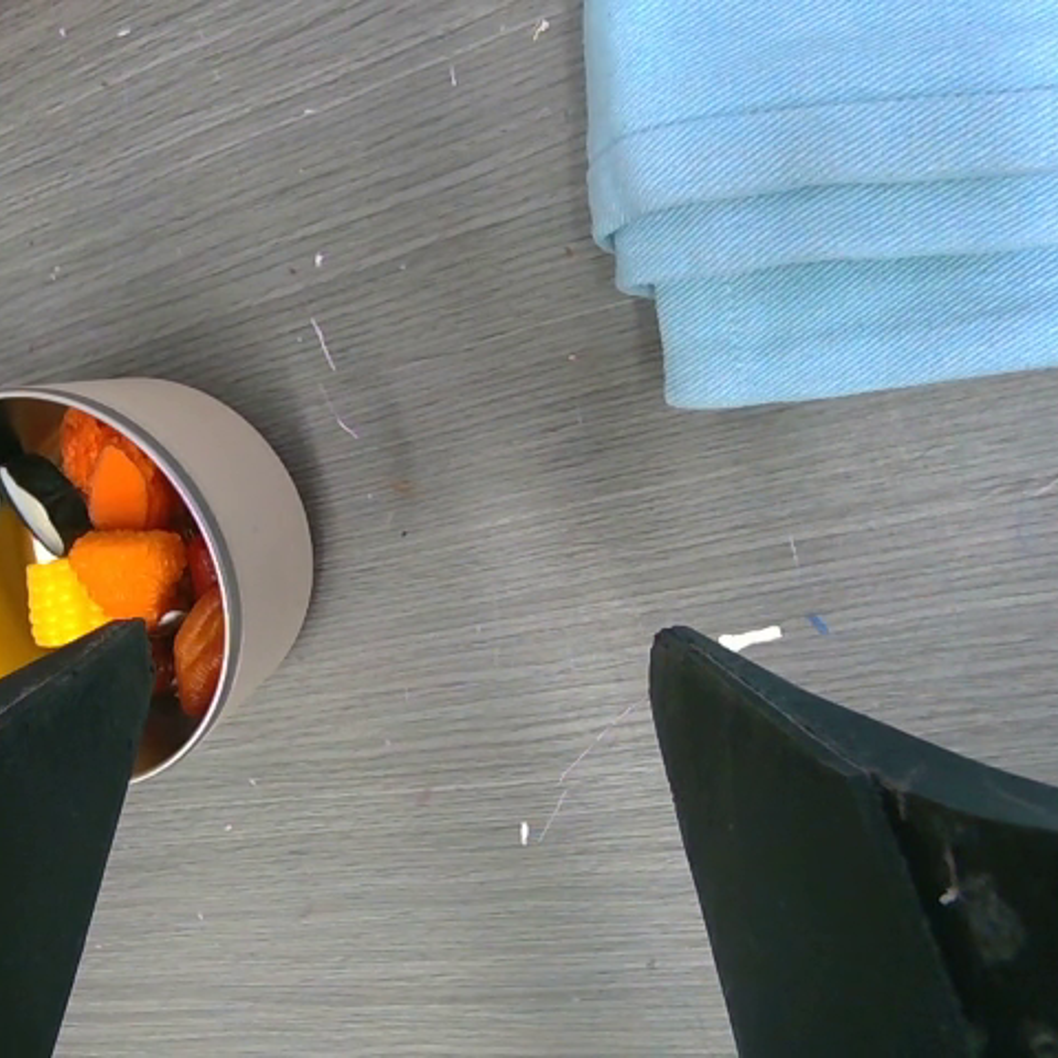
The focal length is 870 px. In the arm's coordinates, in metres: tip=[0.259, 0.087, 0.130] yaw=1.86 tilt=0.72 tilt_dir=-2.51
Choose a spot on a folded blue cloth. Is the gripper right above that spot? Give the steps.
Folded blue cloth: at (862, 177)
Spot straight below the gripper: (516, 520)
Offset right in the image ~ 0.078 m
Offset up in the image ~ 0.083 m
Image right, in the arm's axes = (cos(yaw), sin(yaw)) = (cos(1.86), sin(1.86)) = (-0.285, 0.958)
Image up, in the arm's axes = (-sin(yaw), cos(yaw)) = (-0.958, -0.285)
Move = offset right * image right + offset up * image up = 0.078 * (-0.285, 0.958) + 0.083 * (-0.958, -0.285) = (-0.102, 0.051) m
Target = tip + move = (0.259, 0.087) + (-0.102, 0.051) = (0.157, 0.138) m
Distance to move = sqrt((-0.102)**2 + 0.051**2) = 0.114 m
Lined up (within 0.02 m)? 0.114 >= 0.02, so no
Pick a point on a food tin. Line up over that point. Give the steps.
Food tin: at (245, 530)
Spot straight below the gripper: (516, 520)
Offset right in the image ~ -0.062 m
Offset up in the image ~ 0.004 m
Image right, in the arm's axes = (cos(yaw), sin(yaw)) = (cos(1.86), sin(1.86)) = (-0.285, 0.958)
Image up, in the arm's axes = (-sin(yaw), cos(yaw)) = (-0.958, -0.285)
Move = offset right * image right + offset up * image up = -0.062 * (-0.285, 0.958) + 0.004 * (-0.958, -0.285) = (0.014, -0.061) m
Target = tip + move = (0.259, 0.087) + (0.014, -0.061) = (0.273, 0.026) m
Distance to move = sqrt(0.014**2 + (-0.061)**2) = 0.063 m
Lined up already (within 0.02 m)? 0.063 >= 0.02, so no
